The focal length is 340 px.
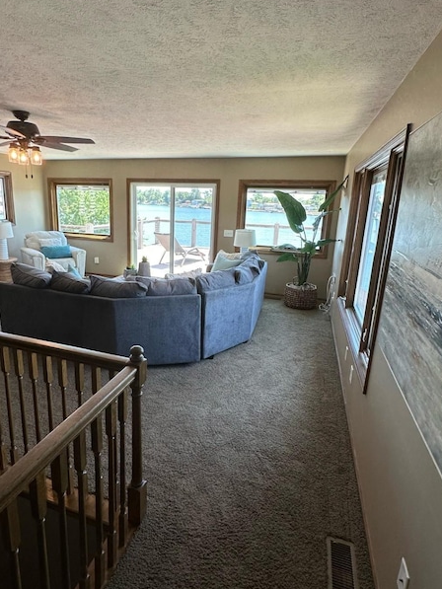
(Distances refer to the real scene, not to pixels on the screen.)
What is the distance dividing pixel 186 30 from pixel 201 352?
9.12 ft

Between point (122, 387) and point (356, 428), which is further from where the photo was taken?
point (356, 428)

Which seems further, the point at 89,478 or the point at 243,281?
the point at 243,281

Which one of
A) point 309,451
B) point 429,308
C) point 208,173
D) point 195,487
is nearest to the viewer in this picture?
point 429,308

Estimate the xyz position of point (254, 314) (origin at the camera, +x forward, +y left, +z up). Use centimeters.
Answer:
(430, -38, -23)

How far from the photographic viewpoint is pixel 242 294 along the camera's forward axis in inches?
153

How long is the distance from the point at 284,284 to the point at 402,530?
4.94 metres

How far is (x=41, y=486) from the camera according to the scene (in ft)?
3.41

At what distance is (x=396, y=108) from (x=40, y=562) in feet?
9.87

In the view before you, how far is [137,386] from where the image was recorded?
1.61 m

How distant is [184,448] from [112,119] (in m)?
3.09

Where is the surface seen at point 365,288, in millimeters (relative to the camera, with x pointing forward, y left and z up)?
(3348, -1335, 70)

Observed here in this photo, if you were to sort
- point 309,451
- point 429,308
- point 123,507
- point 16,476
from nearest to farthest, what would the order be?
point 16,476, point 429,308, point 123,507, point 309,451

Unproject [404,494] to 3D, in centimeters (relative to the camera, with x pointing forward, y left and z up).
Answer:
(143, -69, -77)

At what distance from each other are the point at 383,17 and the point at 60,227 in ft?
23.7

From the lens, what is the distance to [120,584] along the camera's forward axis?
5.08 feet

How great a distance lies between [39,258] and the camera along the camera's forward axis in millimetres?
5680

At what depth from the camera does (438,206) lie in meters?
1.26

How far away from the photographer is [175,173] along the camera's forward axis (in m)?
6.26

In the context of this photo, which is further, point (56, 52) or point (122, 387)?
point (56, 52)

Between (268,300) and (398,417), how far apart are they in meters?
4.47

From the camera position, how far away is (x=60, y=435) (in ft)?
3.59

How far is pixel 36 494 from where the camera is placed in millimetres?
1027
